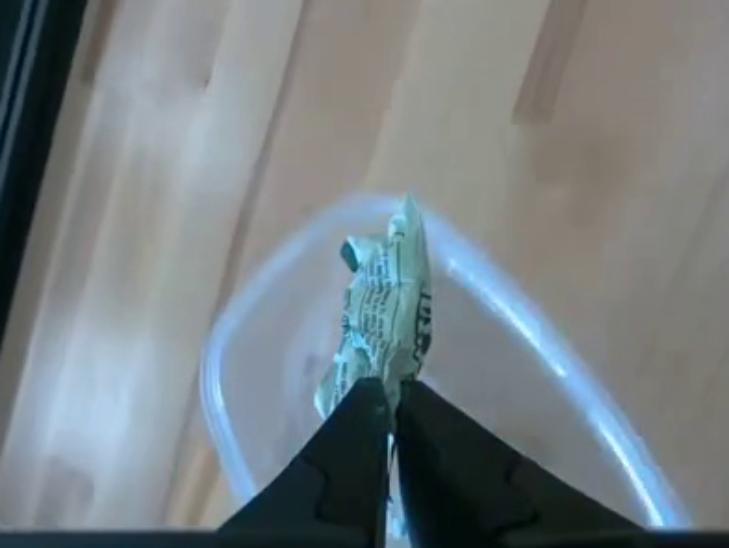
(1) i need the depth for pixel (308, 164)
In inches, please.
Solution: 8.7
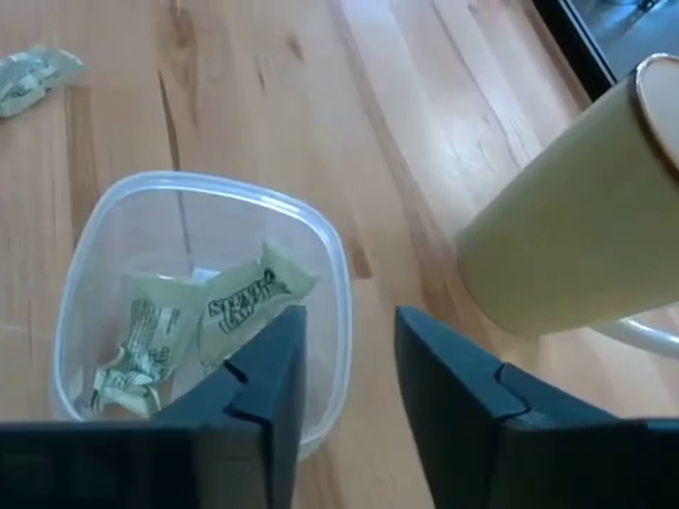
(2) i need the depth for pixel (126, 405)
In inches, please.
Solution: 6.0
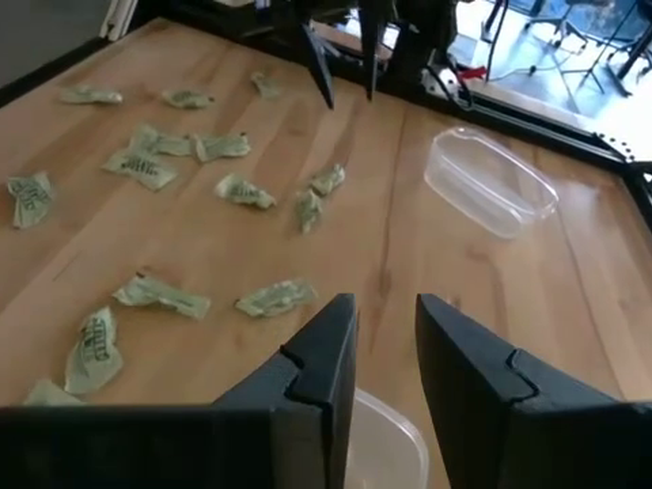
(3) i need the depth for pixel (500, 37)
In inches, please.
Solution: 145.3
